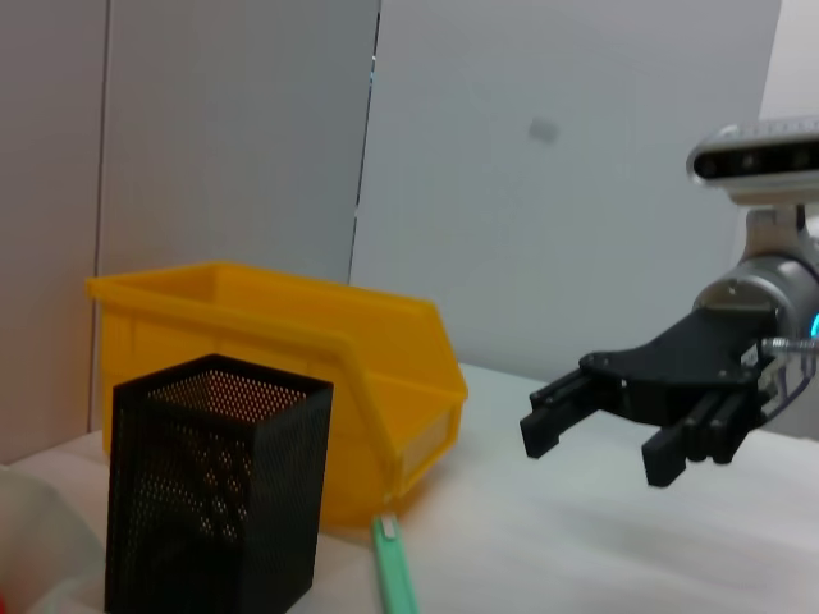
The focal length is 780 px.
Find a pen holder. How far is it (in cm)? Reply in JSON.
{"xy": [220, 448], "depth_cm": 31.8}
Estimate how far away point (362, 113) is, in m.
0.863
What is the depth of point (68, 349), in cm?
52.1
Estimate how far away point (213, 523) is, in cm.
32.8
